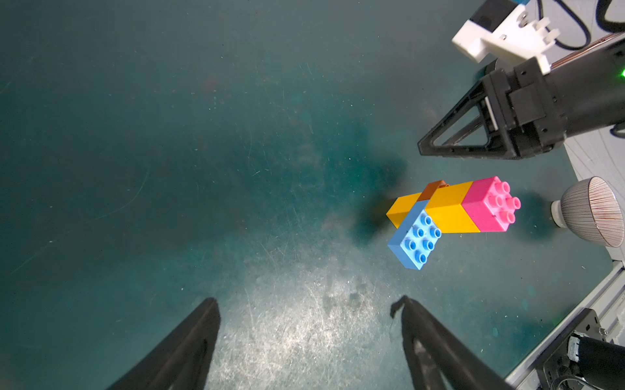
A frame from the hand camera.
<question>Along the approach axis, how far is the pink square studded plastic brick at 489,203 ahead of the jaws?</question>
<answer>9 cm.</answer>
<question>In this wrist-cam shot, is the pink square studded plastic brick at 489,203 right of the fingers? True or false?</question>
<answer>True.</answer>
